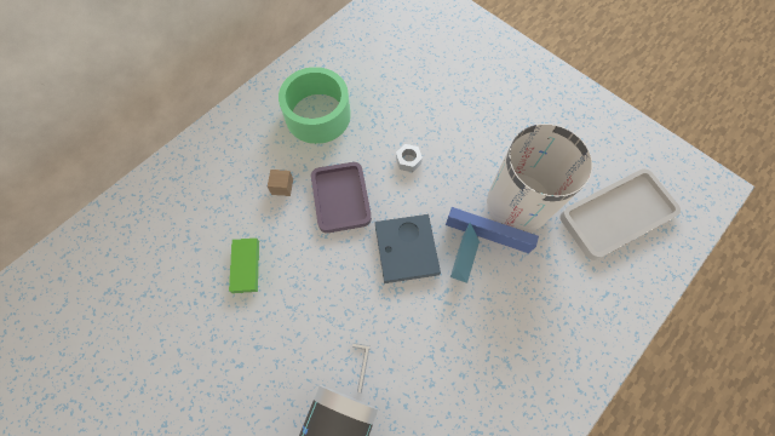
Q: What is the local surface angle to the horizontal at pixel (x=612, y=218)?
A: 0°.
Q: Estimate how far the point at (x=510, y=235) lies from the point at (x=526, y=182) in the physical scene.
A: 9.8 centimetres.
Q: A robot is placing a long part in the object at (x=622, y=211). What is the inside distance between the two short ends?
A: 13.2 centimetres.
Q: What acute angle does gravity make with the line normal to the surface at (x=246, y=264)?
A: 0°.
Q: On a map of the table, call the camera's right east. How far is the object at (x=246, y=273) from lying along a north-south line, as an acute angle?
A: 6°.
